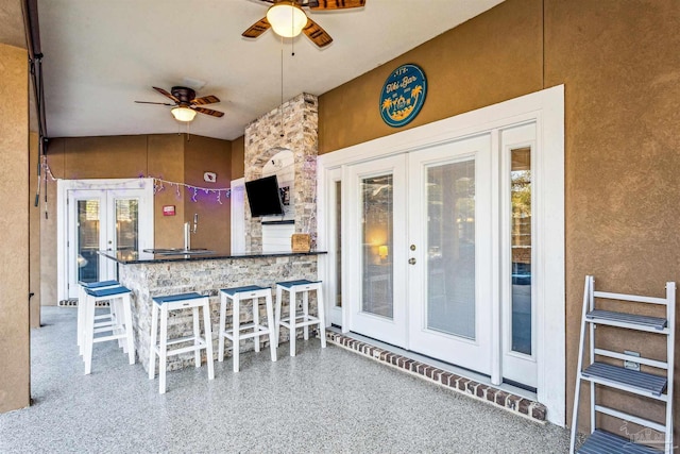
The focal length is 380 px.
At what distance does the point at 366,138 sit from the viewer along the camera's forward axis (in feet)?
13.5

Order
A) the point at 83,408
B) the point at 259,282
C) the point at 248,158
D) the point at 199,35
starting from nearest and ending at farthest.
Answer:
the point at 83,408, the point at 199,35, the point at 259,282, the point at 248,158

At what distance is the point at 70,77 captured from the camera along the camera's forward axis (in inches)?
163

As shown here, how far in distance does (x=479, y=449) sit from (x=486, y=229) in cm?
158

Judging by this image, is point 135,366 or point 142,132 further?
point 142,132

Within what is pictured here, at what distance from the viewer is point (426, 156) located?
3.52m

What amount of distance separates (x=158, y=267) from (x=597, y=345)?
3.53 m

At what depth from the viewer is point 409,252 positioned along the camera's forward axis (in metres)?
3.72

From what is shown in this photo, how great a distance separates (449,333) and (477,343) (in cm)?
29

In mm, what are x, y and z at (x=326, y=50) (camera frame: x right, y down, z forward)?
(-128, -1697, 3627)

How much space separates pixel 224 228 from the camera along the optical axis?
717 cm

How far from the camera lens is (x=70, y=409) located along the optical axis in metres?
2.77

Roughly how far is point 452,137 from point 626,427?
7.60ft

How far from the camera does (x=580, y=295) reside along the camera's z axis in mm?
2441

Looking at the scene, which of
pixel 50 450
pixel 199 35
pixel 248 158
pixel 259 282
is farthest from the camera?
pixel 248 158

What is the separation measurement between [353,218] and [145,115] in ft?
11.9

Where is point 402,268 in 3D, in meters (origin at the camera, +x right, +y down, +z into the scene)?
(0.63, 0.42, 3.80)

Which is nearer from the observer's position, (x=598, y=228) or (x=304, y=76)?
(x=598, y=228)

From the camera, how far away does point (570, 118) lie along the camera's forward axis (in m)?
2.48

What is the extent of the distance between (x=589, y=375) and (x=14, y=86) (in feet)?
14.2

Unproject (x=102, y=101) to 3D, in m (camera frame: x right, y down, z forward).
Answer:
(-3.13, -1.65, 4.97)

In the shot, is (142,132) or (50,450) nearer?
(50,450)

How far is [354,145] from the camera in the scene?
425 centimetres
